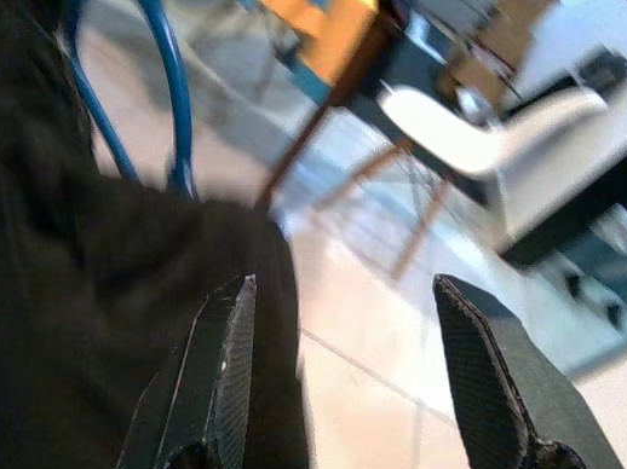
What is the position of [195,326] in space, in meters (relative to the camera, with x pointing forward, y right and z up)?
(0.089, -0.021, -0.017)

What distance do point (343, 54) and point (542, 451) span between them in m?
0.96

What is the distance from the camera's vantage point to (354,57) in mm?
961

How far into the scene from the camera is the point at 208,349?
0.08m

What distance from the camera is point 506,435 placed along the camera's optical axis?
0.240 feet

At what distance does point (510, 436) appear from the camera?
72mm

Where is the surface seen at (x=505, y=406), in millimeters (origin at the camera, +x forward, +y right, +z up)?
(74, 29, -26)

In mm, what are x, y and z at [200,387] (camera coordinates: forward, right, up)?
(76, -17, -24)

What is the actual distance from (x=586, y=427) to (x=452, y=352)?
3.2 cm

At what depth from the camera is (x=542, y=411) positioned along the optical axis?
0.07 metres

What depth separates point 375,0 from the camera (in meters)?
0.93

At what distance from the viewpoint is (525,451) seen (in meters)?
0.07

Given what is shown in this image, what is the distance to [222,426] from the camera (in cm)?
7.4

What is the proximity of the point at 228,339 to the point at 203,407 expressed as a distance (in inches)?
0.58

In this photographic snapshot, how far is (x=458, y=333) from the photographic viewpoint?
0.315ft

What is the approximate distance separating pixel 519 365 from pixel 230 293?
53 millimetres

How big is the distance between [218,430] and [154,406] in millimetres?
11
